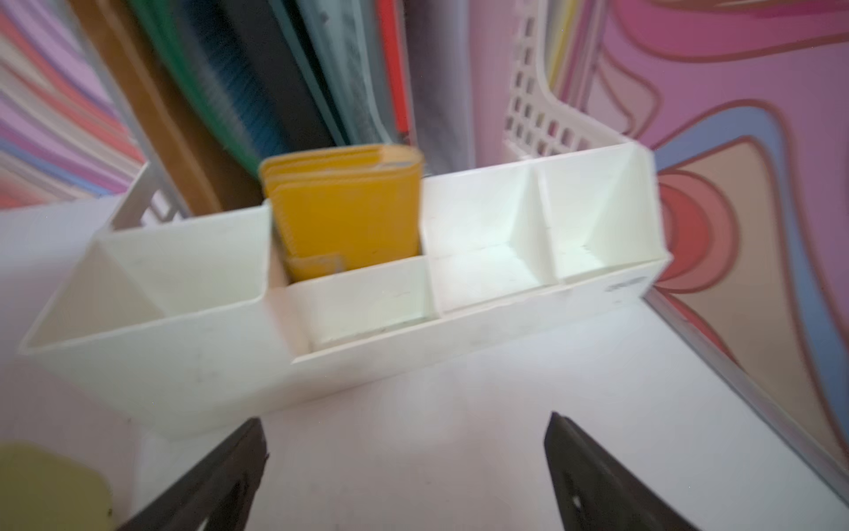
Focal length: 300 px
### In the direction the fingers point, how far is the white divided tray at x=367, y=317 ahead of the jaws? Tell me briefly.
Looks like 9 cm.

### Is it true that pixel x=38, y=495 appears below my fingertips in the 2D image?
Yes.

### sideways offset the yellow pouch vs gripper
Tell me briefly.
From here, 3 cm left.

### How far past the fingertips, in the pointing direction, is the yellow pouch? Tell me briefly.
8 cm in the pointing direction.

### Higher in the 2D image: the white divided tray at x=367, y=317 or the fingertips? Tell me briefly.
In the 2D image, the white divided tray at x=367, y=317 appears higher than the fingertips.

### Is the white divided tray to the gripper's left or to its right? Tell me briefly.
The white divided tray? left.

